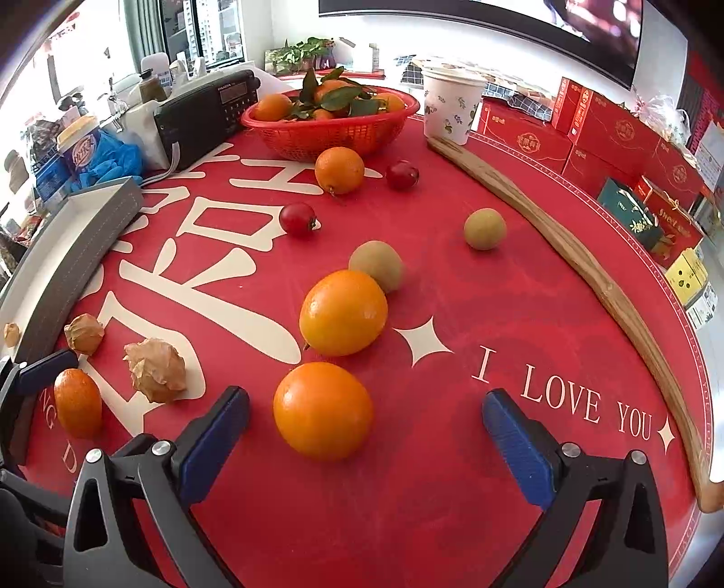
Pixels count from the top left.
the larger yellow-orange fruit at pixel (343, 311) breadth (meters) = 0.037
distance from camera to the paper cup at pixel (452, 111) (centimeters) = 22.2
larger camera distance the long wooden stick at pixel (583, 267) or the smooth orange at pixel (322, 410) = long wooden stick
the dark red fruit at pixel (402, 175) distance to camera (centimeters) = 18.6
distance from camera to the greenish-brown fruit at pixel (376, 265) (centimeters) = 12.7
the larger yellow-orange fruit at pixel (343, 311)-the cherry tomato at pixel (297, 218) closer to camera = larger yellow-orange fruit
